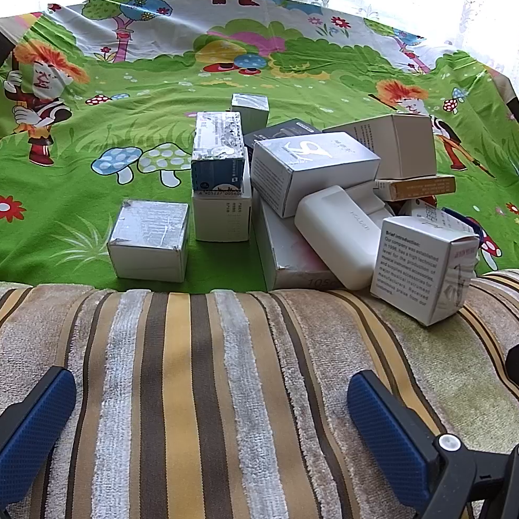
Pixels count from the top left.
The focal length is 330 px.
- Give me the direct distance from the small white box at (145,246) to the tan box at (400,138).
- The distance is about 7.7 inches.
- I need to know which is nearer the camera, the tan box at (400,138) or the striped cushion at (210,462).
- The striped cushion is closer to the camera.
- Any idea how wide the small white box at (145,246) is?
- It's about 1.8 inches across.
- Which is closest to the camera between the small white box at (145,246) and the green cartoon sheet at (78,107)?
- The small white box is closest.
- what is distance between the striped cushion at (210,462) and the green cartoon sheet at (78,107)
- That's roughly 17.4 inches.
